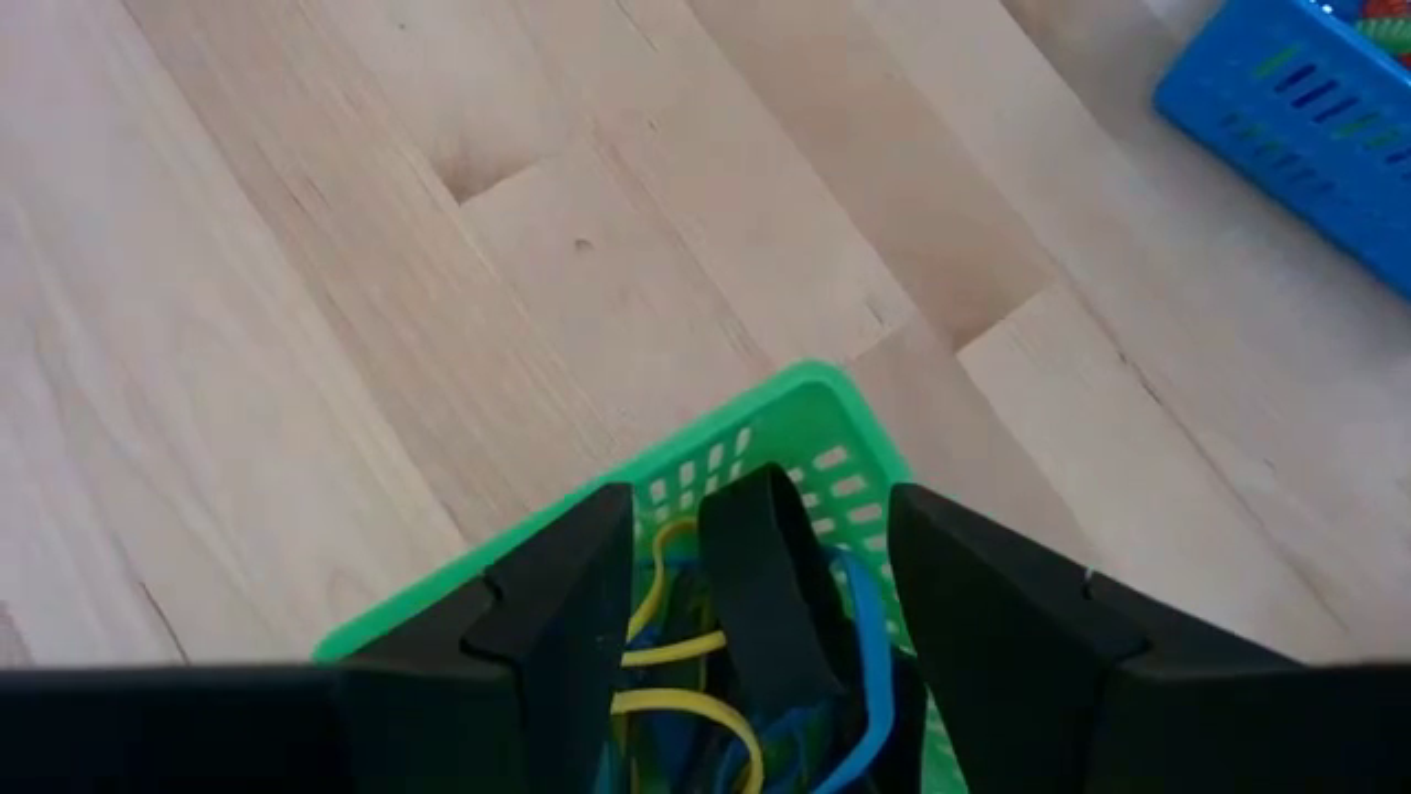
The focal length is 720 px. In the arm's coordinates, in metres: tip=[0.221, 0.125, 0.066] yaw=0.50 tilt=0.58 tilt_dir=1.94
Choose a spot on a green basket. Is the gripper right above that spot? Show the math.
Green basket: pixel (728, 442)
Where the gripper would land: (732, 526)
Offset right in the picture ≈ -0.002 m
Offset up in the picture ≈ 0.017 m
Picture right, in the arm's axes = (cos(yaw), sin(yaw)) = (cos(0.50), sin(0.50)) = (0.878, 0.479)
Picture up, in the arm's axes = (-sin(yaw), cos(yaw)) = (-0.479, 0.878)
Move = offset right * picture right + offset up * picture up = -0.002 * (0.878, 0.479) + 0.017 * (-0.479, 0.878) = (-0.010, 0.014) m
Target = tip + move = (0.221, 0.125) + (-0.010, 0.014) = (0.211, 0.139) m
Distance to move = sqrt((-0.010)^2 + 0.014^2) = 0.017 m
Lined up (within 0.02 m)? 0.017 < 0.02, so yes
